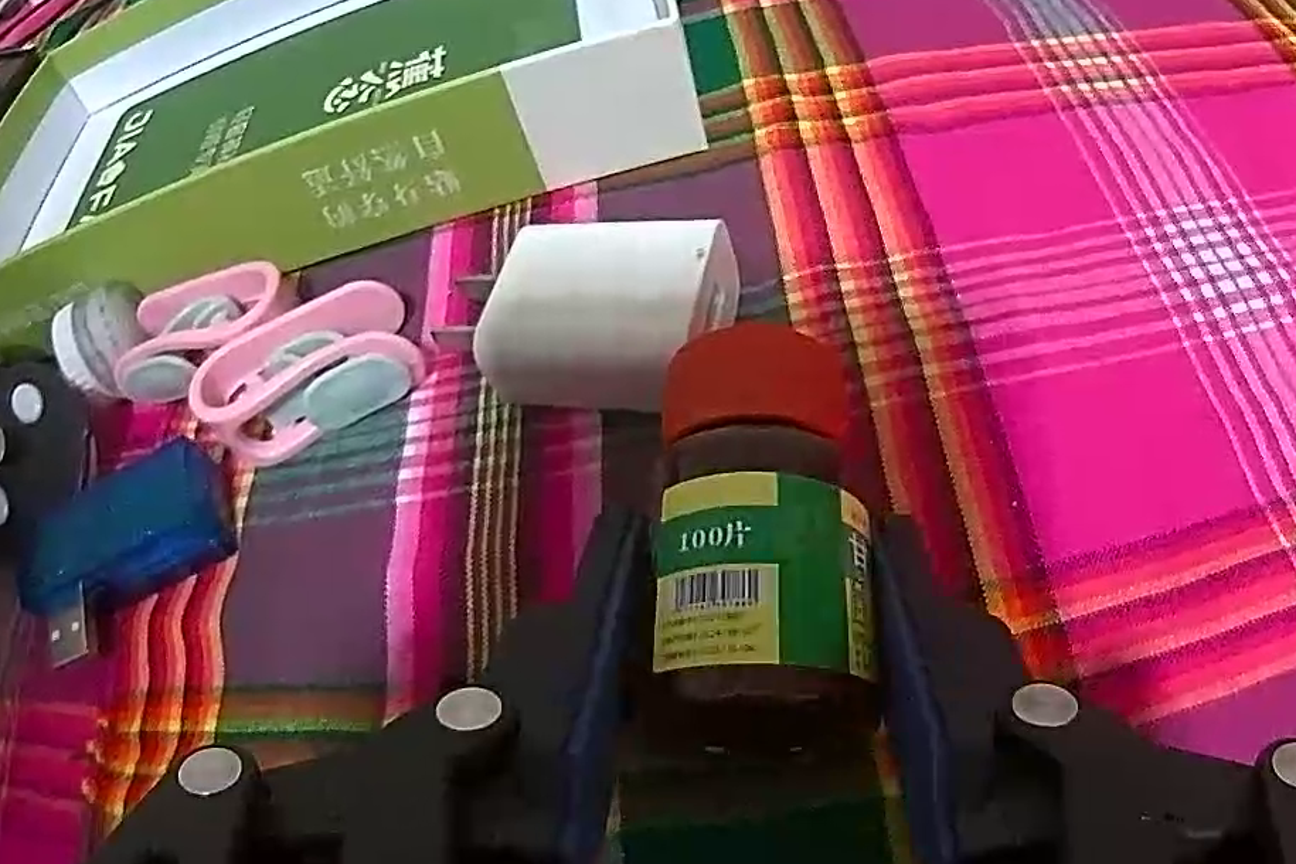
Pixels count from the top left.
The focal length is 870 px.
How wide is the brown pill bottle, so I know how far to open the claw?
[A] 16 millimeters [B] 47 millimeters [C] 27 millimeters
[C]
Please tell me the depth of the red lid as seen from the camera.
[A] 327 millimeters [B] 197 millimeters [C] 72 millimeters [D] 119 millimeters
[D]
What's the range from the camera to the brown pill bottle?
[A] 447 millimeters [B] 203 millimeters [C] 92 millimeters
[C]
